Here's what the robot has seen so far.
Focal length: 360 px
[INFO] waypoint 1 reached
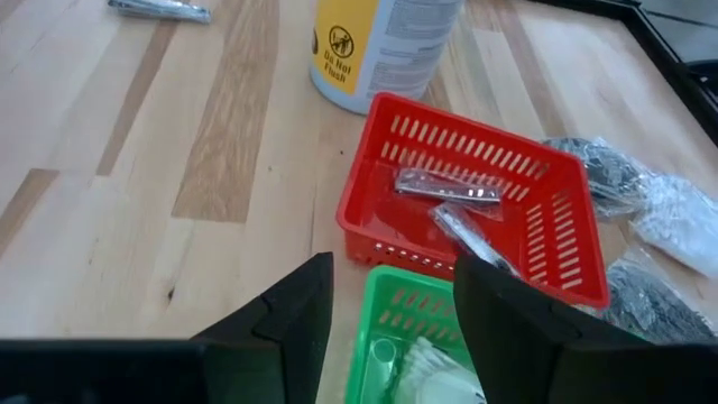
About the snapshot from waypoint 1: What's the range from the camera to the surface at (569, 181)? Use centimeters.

25.0 cm

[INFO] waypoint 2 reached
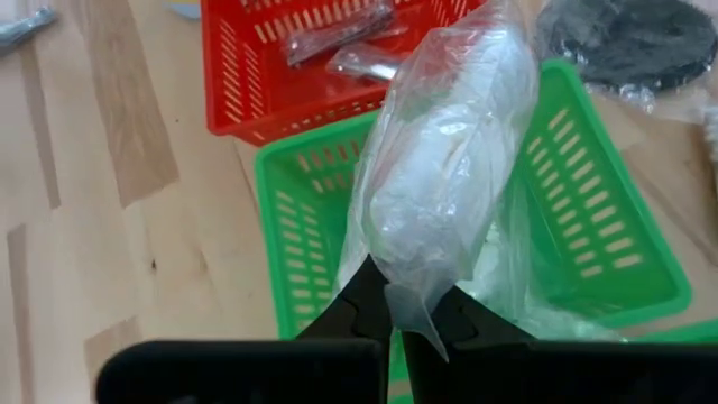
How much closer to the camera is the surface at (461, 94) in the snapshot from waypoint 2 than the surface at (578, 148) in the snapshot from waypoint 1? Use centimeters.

23.3 cm

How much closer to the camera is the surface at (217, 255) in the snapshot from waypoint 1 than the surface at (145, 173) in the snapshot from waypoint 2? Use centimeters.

3.4 cm

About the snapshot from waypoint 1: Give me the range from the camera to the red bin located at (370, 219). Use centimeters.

25.4 cm

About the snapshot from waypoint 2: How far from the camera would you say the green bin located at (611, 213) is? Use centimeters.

15.0 cm

